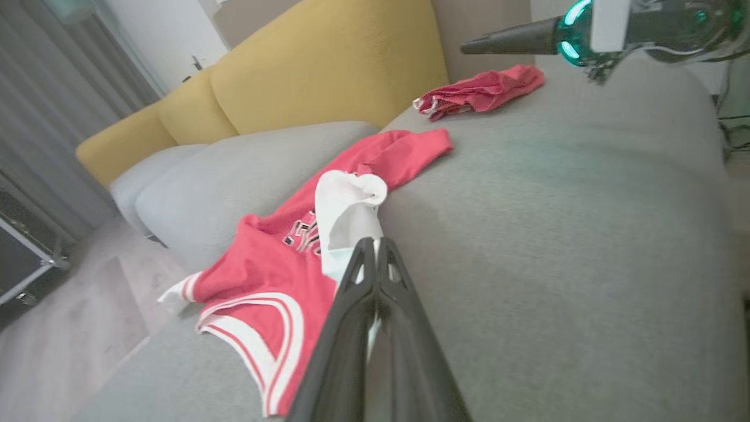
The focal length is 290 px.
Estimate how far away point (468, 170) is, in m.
0.334
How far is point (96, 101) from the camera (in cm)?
247.7
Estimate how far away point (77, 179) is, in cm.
244.2
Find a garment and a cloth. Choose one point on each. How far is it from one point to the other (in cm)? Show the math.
Garment: pixel (264, 291), depth ~ 28.7 cm
Cloth: pixel (480, 92), depth ~ 42.0 cm
Offset across the image ~ 37.5 cm
Depth offset = 42.0 - 28.7 = 13.3 cm
Distance = sqrt(offset across the image**2 + depth offset**2) = sqrt(37.5**2 + 13.3**2) = 39.8 cm
